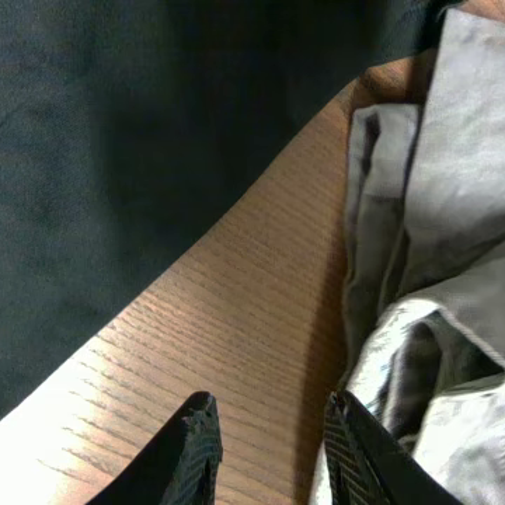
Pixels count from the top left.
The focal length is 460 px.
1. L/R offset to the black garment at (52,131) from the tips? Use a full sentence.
I need to move sideways to line up with the black garment, and the move is 72 millimeters left.
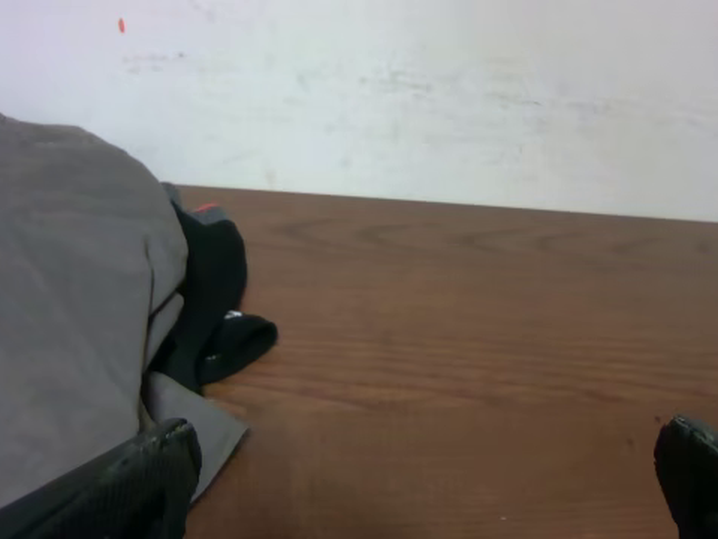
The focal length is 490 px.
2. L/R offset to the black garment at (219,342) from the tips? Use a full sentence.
I need to move sideways to line up with the black garment at (219,342), and the move is 145 millimeters left.
